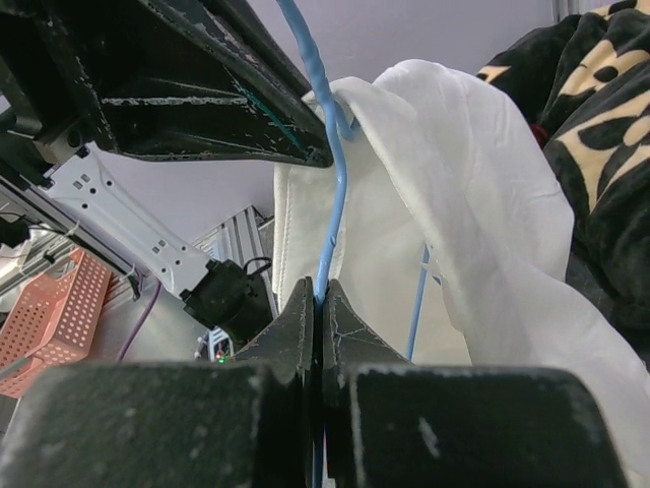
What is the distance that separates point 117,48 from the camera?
0.126 metres

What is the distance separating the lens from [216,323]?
52.4 cm

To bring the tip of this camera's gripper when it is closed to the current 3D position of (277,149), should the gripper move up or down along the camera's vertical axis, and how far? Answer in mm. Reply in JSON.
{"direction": "up", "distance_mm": 51}

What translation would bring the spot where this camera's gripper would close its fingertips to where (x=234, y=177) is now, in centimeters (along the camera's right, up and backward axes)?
(-18.1, 15.4, -65.0)

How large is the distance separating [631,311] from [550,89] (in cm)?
32.1

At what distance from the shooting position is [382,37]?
0.704 metres

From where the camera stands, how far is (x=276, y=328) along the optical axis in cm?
9.5

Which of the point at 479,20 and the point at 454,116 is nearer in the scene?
the point at 454,116

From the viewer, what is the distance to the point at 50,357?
0.729 m

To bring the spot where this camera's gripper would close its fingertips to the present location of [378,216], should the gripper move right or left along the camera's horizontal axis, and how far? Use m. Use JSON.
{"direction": "right", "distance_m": 0.029}

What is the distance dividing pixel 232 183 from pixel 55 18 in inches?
28.03

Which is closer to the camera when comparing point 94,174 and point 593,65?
point 94,174

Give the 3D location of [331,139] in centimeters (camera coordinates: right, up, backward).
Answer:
(0.2, 3.5, -13.3)

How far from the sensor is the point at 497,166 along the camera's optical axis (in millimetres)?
253

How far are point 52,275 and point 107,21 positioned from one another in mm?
1058

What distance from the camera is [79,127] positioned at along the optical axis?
13.7 centimetres

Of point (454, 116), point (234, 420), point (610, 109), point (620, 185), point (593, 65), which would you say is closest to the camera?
point (234, 420)

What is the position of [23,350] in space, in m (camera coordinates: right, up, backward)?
(-0.652, -0.227, -0.850)

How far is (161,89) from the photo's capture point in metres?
0.133

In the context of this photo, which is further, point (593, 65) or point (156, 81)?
point (593, 65)

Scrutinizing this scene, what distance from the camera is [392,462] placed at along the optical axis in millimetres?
30

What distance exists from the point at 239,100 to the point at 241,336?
487mm

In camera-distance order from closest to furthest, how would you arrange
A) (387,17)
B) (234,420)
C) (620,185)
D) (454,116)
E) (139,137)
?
(234,420) → (139,137) → (454,116) → (620,185) → (387,17)

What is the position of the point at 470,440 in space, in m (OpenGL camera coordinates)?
(0.011, -0.015, -0.031)

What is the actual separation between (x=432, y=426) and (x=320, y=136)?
0.386 ft

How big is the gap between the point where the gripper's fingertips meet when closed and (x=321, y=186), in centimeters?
4.5
